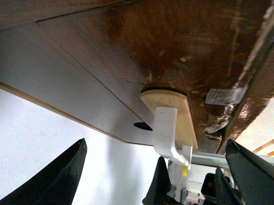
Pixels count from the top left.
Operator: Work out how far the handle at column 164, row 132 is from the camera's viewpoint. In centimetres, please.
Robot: about 10.5 centimetres
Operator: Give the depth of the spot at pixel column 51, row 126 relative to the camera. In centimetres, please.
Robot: about 21.1 centimetres
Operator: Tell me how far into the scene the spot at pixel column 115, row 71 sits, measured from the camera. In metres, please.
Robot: about 0.086 metres
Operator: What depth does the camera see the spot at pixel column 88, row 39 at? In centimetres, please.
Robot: about 6.9 centimetres
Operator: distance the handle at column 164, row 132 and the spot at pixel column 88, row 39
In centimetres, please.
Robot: about 6.8 centimetres
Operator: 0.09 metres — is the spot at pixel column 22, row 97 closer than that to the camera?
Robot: nope
